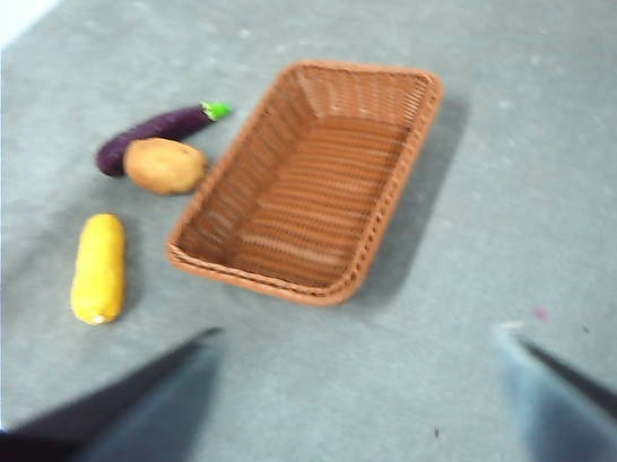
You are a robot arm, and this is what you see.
Which direction and how far sideways to align the fingertips with the lumpy yellow vegetable?
Looks like 262 millimeters to the left.
How distant is the brown wicker basket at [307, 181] from the gripper fingertips?
Approximately 437 millimeters.
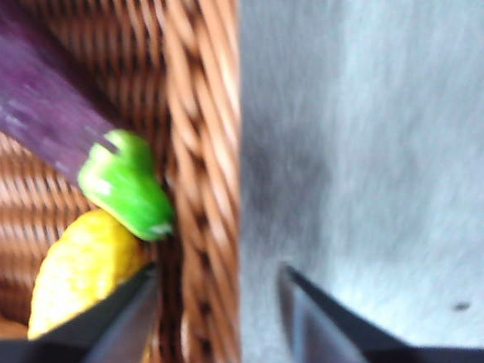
Which direction and how far sideways to align the fingertips with the yellow vegetable?
Looks like 45 millimeters to the left.
How distant is the purple eggplant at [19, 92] from the gripper fingertips?
Approximately 88 millimeters.
